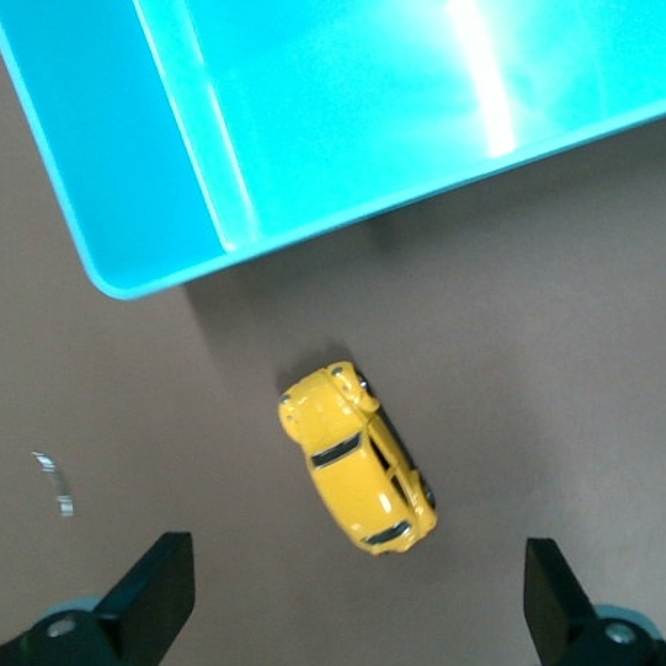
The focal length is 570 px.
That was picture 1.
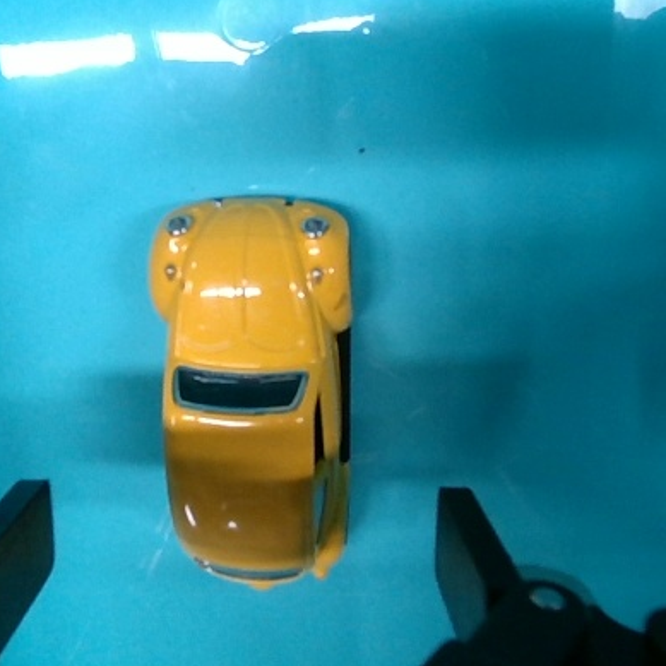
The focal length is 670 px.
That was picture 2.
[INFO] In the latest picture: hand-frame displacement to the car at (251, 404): 0.2 centimeters right / 3.5 centimeters up / 1.5 centimeters back
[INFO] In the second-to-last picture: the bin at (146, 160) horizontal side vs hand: left
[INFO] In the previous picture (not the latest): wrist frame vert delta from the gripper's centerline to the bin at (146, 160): 14.1 centimeters up
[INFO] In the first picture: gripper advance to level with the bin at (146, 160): 9.6 centimeters
